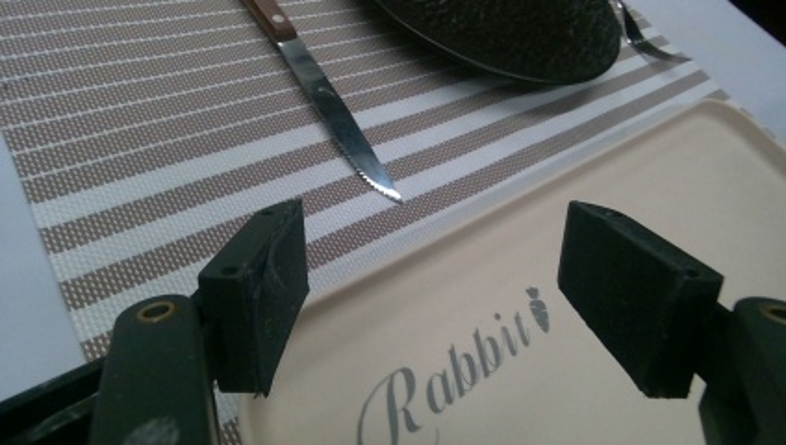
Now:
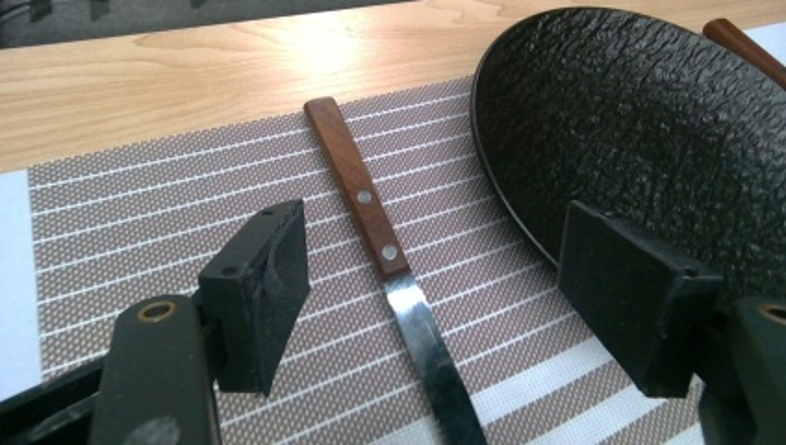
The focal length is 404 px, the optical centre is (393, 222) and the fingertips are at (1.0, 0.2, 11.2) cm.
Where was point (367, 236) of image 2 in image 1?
[261, 13]
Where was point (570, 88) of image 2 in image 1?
out of view
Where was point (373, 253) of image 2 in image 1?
[266, 20]
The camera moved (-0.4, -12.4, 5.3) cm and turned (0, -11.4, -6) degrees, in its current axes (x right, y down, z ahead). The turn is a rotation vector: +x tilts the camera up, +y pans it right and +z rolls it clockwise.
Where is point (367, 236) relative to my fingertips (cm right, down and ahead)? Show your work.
Match in image 1: (261, 13)
Lens distortion: small
Corrected for the turn = (261, 13) rotated by (0, 11.4, 6) degrees = (367, 13)
Shift in y = 13 - 236 = -223 px
Pixels from centre = 13 - 222 = -209 px
Depth = (focal length * move down - pixels from centre * move ahead) / shift = (404 * (-12.4) - (-209) * 5.3) / (-223) = (-5009.6 - (-1107.7)) / (-223) = -3901.9 / (-223) = 17.5 cm
Right of the camera = (x - centre x) * depth / focal length = (367 - 393) * 17.5 / 404 = -1.1 cm
Down from the camera = (y - centre y) * depth / focal length = (236 - 222) * 17.5 / 404 = 0.6 cm
Offset = (right, down, depth) - fingertips = (-1.1, 0.6, 17.5) - (1.0, 0.2, 11.2) = (-2.1, 0.4, 6.3) cm
Between the fingers? no
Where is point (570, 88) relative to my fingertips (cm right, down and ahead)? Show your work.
Match in image 1: out of view, so can't triangulate
Estimated depth: about 22.4 cm
Right of the camera = (x - centre x) * depth / focal length = (570 - 393) * 22.4 / 404 = 9.8 cm
Down from the camera = (y - centre y) * depth / focal length = (88 - 222) * 22.4 / 404 = -7.4 cm
Offset = (right, down, depth) - fingertips = (9.8, -7.4, 22.4) - (1.0, 0.2, 11.2) = (8.8, -7.6, 11.2) cm
Between the fingers? no
